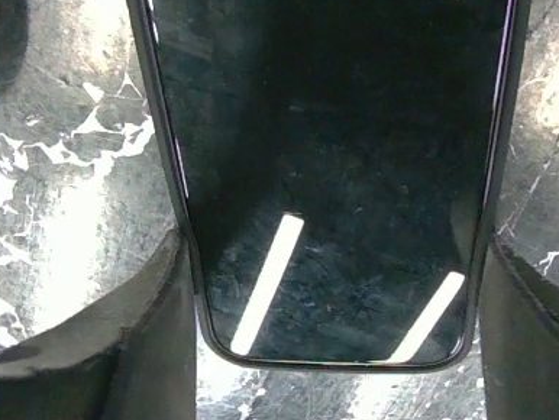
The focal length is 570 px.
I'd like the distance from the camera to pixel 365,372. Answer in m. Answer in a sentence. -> Pixel 365,372 appears at a camera distance of 0.173 m.
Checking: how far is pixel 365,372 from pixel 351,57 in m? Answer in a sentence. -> A string stretched from pixel 365,372 to pixel 351,57 would measure 0.101 m.
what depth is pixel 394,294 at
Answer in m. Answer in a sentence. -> Along the camera's viewing axis, pixel 394,294 is 0.151 m out.
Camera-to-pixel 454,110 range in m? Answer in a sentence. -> Pixel 454,110 sits 0.118 m from the camera.
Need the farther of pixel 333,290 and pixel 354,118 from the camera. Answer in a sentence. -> As for pixel 333,290 and pixel 354,118, the farther away is pixel 333,290.
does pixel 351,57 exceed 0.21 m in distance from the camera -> nope
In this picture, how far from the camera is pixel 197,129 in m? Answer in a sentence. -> The scene depth at pixel 197,129 is 0.131 m.
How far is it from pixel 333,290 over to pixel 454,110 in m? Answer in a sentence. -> The estimated distance from pixel 454,110 to pixel 333,290 is 0.060 m.
